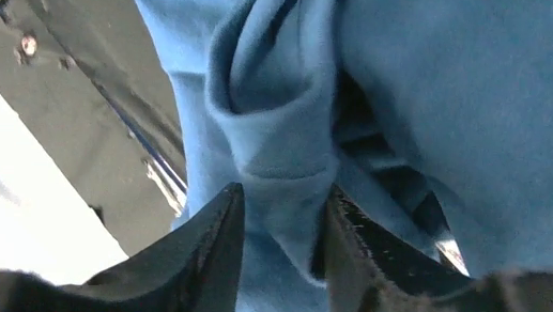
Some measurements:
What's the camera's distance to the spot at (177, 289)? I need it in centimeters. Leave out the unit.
7.1
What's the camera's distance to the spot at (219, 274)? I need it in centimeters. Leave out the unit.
8.8
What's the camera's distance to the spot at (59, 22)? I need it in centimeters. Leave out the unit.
23.8
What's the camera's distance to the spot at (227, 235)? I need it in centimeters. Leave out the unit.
10.2
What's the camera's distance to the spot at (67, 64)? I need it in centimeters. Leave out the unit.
24.1
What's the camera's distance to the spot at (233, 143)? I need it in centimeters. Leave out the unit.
12.5
